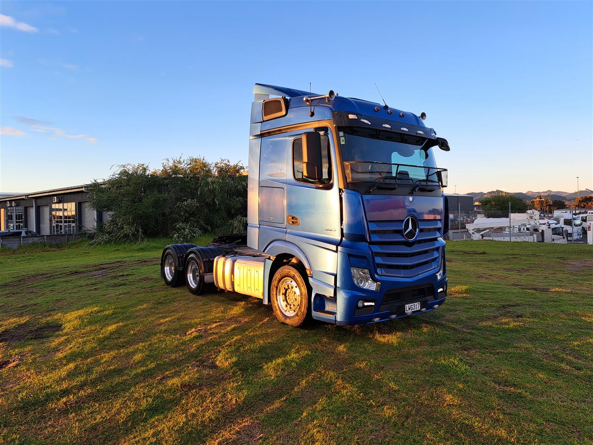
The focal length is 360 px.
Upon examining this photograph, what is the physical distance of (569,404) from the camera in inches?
136

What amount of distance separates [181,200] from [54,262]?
38.9 feet

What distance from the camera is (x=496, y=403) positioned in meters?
3.49

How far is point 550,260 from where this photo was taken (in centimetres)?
1446

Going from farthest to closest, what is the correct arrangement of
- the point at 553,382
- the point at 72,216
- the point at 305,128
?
the point at 72,216
the point at 305,128
the point at 553,382

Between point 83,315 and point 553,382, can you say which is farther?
point 83,315

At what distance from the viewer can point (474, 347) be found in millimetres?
4922

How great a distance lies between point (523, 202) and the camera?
2965 inches

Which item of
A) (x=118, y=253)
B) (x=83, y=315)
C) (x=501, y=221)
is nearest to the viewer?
(x=83, y=315)

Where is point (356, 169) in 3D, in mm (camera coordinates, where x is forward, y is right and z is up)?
(5012, 829, 739)

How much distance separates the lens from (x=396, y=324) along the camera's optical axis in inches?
236

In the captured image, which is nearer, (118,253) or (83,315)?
(83,315)

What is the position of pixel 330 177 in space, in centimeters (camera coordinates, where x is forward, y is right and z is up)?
(505, 48, 63)

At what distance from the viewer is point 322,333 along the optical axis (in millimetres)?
5504

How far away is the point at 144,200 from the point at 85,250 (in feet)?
16.5

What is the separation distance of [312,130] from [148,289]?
6.31 metres

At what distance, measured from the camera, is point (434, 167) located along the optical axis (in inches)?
233

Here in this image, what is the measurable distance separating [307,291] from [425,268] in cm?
182

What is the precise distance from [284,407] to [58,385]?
2493mm

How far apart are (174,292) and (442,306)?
19.9 ft

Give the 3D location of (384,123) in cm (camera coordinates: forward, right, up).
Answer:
(554, 135, 152)

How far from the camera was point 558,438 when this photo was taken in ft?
9.69

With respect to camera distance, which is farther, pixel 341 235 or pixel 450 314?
pixel 450 314
